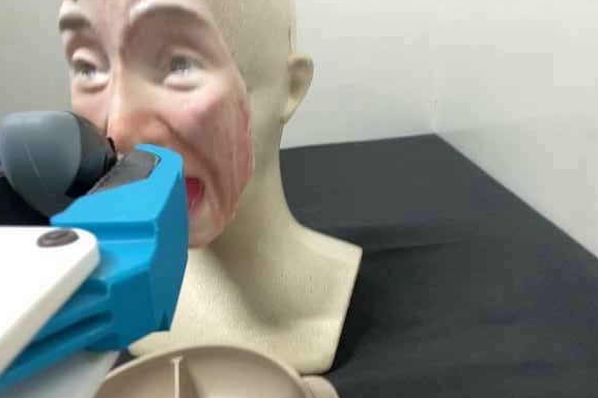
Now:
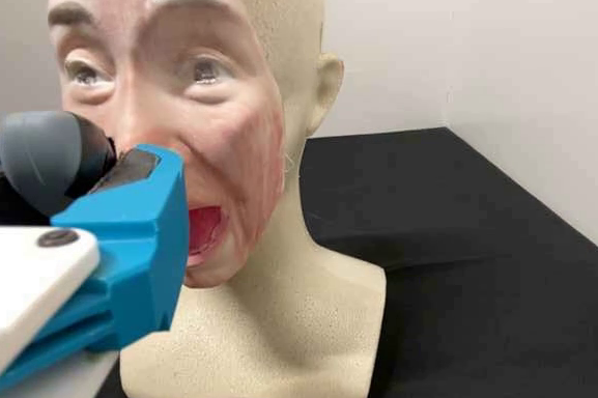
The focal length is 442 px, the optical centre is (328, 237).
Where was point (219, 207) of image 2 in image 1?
[197, 180]
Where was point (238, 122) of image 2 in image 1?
[206, 106]
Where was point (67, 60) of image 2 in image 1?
[73, 58]
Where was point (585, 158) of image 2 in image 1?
[552, 148]
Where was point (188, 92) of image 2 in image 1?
[166, 81]
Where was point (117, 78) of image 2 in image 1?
[110, 70]
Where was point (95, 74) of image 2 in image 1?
[94, 67]
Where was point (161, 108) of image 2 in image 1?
[144, 94]
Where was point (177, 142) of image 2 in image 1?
[156, 121]
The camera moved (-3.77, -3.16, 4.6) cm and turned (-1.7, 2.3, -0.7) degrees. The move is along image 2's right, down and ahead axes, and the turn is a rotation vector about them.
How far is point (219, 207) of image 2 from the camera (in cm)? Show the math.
Same point in image 1: (197, 180)
Lens distortion: small
With the camera's turn undone = (197, 180) rotated by (1.7, -2.3, 0.7) degrees = (178, 164)
Shift in y = 164 - 207 = -43 px
Pixels from centre = 164 - 237 = -73 px
Depth = (focal length × move down - pixels from centre × move ahead) / shift = (442 × (-3.16) - (-73) × 4.6) / (-43) = (-1396.72 - (-335.8)) / (-43) = -1060.92 / (-43) = 24.7 cm
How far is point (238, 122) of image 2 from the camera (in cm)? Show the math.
Same point in image 1: (206, 106)
Lens distortion: small
With the camera's turn undone = (206, 106) rotated by (1.7, -2.3, 0.7) degrees = (187, 88)
Shift in x = 187 - 238 = -51 px
Pixels from centre = 187 - 328 = -141 px
Depth = (focal length × move right - pixels from centre × move ahead) / shift = (442 × (-3.77) - (-141) × 4.6) / (-51) = (-1666.34 - (-648.6)) / (-51) = -1017.74 / (-51) = 20.0 cm
